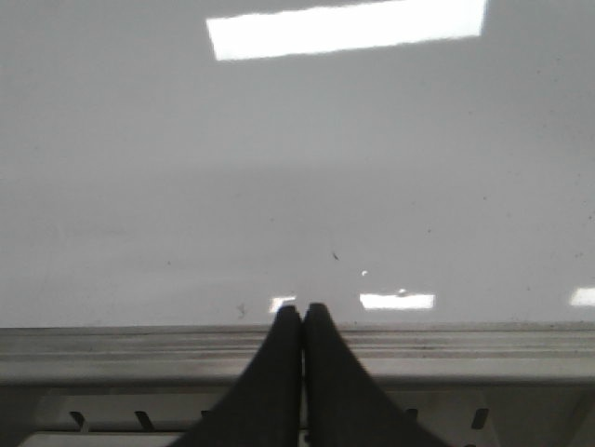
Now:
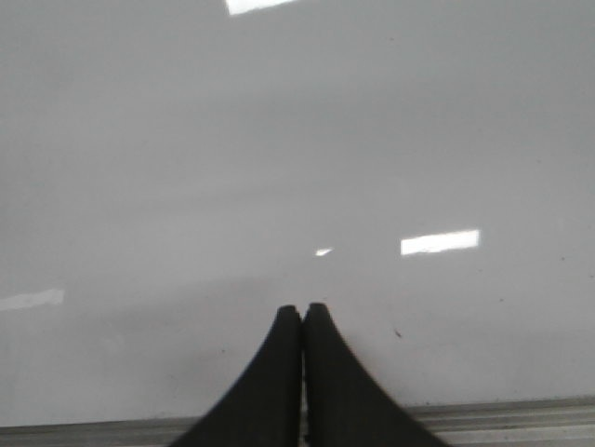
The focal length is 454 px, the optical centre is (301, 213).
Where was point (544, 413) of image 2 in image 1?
[460, 335]
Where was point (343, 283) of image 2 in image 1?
[289, 215]
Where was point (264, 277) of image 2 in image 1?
[215, 204]
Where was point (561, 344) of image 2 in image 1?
[480, 284]
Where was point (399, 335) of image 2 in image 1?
[336, 268]
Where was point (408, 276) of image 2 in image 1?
[349, 213]
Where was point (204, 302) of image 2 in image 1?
[154, 222]
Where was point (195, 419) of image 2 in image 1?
[129, 330]
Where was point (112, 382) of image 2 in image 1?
[50, 294]
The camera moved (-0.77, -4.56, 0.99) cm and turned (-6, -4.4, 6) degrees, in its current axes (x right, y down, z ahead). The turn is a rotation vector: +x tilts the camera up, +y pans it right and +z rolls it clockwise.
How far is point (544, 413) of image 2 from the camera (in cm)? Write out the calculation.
Match in image 1: (460, 335)
Lens distortion: small
Corrected for the turn = (460, 335) rotated by (6, 4.4, -6) degrees = (506, 269)
Disparity in y = 269 - 413 = -144 px
Pixels from centre = 269 - 213 = 56 px
Depth = (focal length × move down - pixels from centre × move ahead) / disparity = (454 × (-4.56) - 56 × 0.99) / (-144) = (-2070.24 - 55.44) / (-144) = -2125.68 / (-144) = 14.8 cm
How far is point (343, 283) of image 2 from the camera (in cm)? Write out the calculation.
Match in image 1: (289, 215)
Lens distortion: small
Corrected for the turn = (289, 215) rotated by (6, 4.4, -6) degrees = (322, 167)
Disparity in y = 167 - 283 = -116 px
Pixels from centre = 167 - 213 = -46 px
Depth = (focal length × move down - pixels from centre × move ahead) / disparity = (454 × (-4.56) - (-46) × 0.99) / (-116) = (-2070.24 - (-45.54)) / (-116) = -2024.7 / (-116) = 17.5 cm
